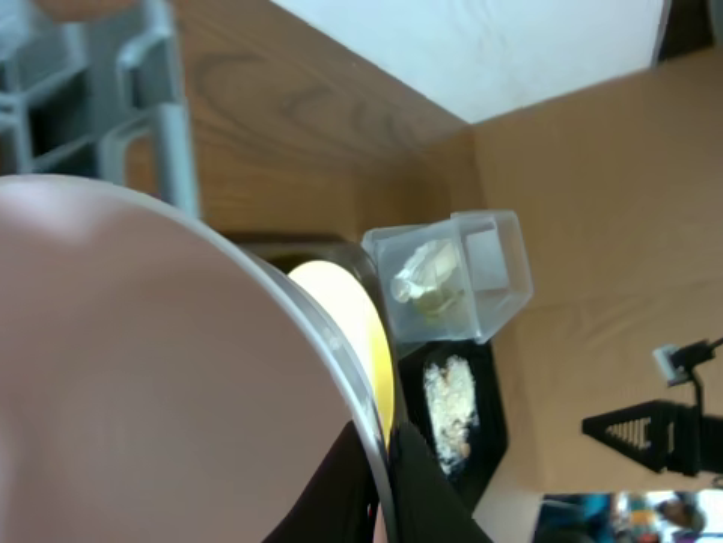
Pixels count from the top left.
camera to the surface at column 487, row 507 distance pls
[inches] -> 28 in
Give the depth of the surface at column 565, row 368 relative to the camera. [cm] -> 99 cm
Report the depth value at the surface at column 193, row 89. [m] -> 0.35 m
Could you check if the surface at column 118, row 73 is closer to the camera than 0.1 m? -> no
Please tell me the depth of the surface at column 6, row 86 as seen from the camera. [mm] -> 220 mm
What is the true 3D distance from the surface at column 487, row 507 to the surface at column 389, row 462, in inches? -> 28 in
